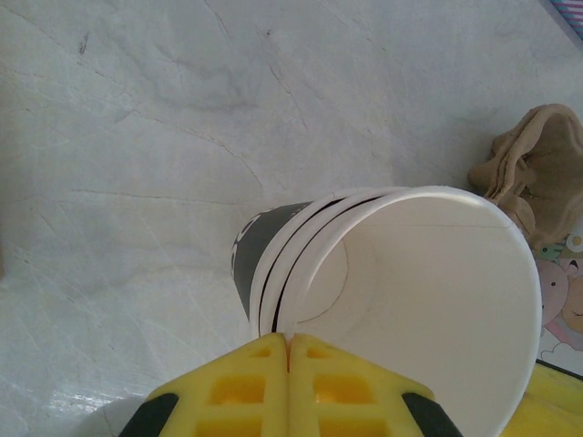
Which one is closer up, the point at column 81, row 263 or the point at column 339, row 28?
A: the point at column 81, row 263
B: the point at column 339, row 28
A

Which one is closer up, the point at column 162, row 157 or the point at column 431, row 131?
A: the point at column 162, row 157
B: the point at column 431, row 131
A

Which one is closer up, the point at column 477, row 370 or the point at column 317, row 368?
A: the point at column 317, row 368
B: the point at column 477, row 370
A

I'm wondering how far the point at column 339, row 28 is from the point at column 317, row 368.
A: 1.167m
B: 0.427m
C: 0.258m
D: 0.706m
C

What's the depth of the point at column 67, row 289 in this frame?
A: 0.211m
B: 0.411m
A

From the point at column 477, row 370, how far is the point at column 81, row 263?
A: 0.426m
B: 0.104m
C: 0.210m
C

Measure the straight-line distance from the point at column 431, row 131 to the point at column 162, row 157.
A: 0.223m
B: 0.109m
A

